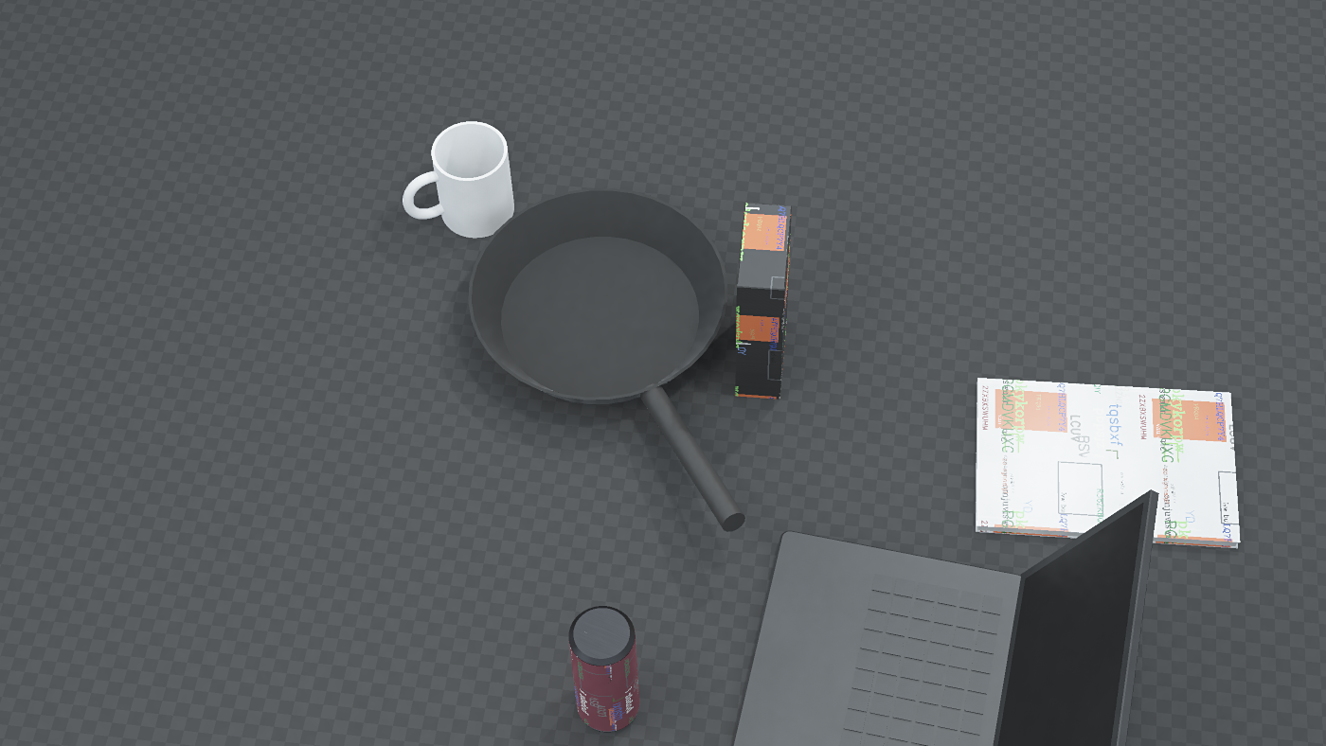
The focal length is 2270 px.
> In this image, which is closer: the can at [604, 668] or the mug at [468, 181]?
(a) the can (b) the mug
(a)
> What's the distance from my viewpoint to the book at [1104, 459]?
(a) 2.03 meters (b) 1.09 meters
(a)
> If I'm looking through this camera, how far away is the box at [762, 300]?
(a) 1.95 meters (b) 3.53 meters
(a)
